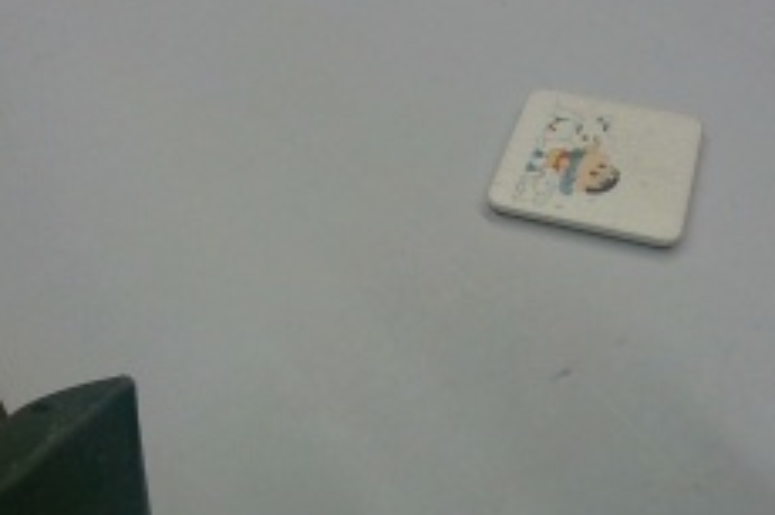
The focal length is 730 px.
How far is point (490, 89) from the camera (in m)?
0.255
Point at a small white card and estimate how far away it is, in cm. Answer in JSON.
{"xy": [601, 156], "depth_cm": 22.6}
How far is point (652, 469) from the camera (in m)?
0.174
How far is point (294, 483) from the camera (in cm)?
17.5
